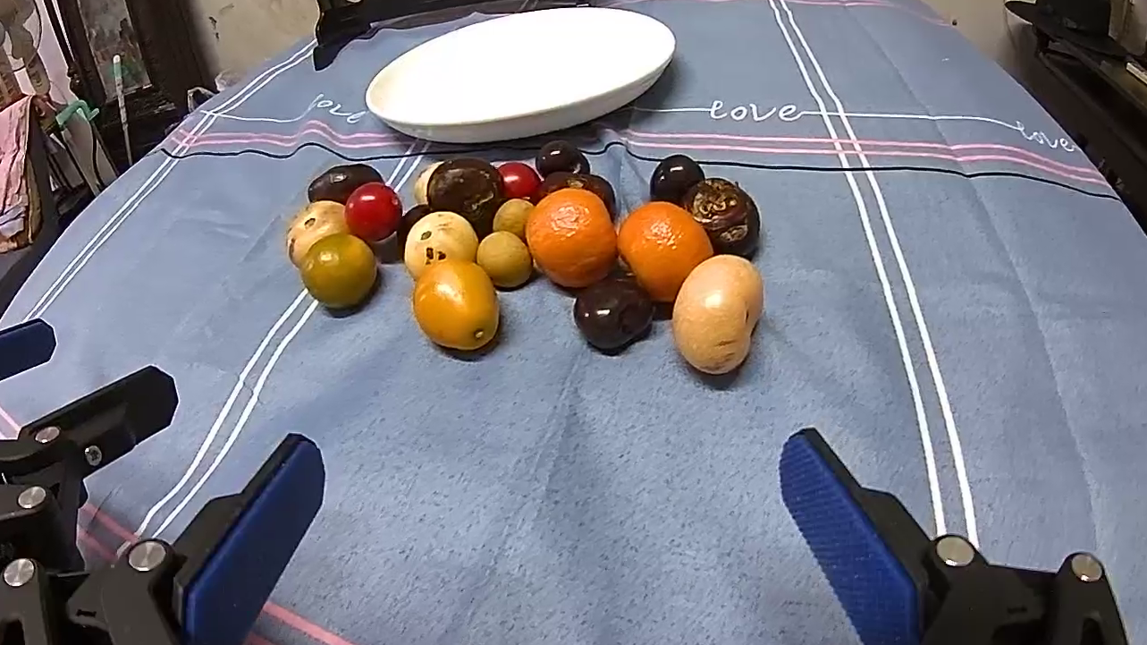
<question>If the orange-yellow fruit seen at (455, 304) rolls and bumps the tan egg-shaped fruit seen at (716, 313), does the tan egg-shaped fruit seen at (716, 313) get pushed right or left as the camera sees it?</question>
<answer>right</answer>
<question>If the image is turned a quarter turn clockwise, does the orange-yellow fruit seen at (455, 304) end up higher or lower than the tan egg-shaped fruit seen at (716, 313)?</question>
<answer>higher</answer>
